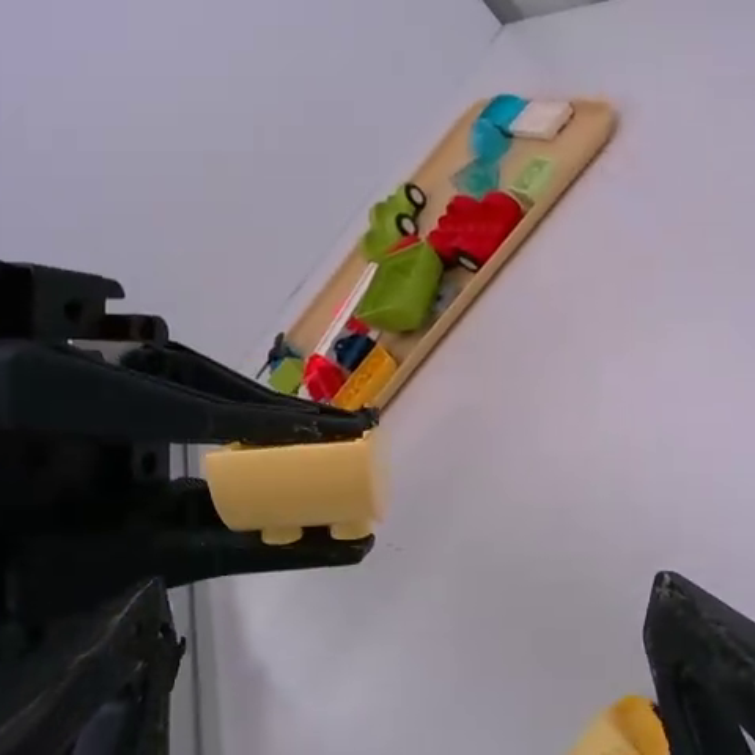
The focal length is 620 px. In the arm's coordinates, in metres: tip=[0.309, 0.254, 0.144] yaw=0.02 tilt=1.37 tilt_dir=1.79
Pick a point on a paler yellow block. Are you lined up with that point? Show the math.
Paler yellow block: at (276, 491)
Where the gripper would land, going straight down: right of the picture
Offset right in the picture ≈ -0.032 m
Offset up in the picture ≈ 0.037 m
Picture right, in the arm's axes = (cos(yaw), sin(yaw)) = (cos(0.02), sin(0.02)) = (1.000, 0.020)
Picture up, in the arm's axes = (-sin(yaw), cos(yaw)) = (-0.020, 1.000)
Move = offset right · picture right + offset up · picture up = -0.032 · (1.000, 0.020) + 0.037 · (-0.020, 1.000) = (-0.033, 0.036) m
New position = tip + move = (0.309, 0.254) + (-0.033, 0.036) = (0.276, 0.290) m
Length of the move = √((-0.033)² + 0.036²) = 0.049 m
Lined up (within 0.02 m)? 0.049 ≥ 0.02, so no
